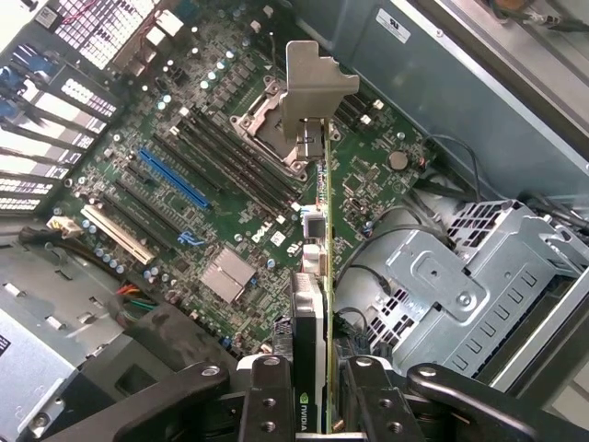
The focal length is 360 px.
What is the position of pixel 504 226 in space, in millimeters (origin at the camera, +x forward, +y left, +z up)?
(313, -184, -1)

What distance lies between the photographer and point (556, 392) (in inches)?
9.67

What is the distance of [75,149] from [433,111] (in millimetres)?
350

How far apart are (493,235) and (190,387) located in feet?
0.98

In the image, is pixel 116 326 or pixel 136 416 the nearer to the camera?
pixel 136 416

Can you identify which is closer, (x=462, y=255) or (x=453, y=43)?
(x=453, y=43)

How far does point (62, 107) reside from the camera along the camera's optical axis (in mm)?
302

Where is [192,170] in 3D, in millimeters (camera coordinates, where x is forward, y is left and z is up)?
(380, 106, 57)

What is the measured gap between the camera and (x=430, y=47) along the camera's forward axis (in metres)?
0.26

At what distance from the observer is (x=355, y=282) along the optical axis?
15.71 inches

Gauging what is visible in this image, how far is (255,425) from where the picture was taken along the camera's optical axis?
76 millimetres

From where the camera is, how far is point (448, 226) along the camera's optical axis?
15.77 inches

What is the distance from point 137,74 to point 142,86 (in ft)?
0.04

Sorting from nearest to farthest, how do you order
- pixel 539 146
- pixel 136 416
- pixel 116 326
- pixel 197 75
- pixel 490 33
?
pixel 136 416 → pixel 539 146 → pixel 116 326 → pixel 197 75 → pixel 490 33

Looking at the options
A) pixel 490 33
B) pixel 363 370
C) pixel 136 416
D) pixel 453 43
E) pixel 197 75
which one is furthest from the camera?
pixel 490 33

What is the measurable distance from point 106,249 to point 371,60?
32.8cm

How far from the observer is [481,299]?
31.3 cm

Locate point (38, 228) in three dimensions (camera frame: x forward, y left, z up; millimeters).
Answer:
(356, 253, -4)

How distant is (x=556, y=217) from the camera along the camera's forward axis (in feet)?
0.98

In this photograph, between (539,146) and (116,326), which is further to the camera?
(116,326)

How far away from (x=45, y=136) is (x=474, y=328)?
407 millimetres

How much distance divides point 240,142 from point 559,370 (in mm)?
331

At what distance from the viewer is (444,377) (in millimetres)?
100
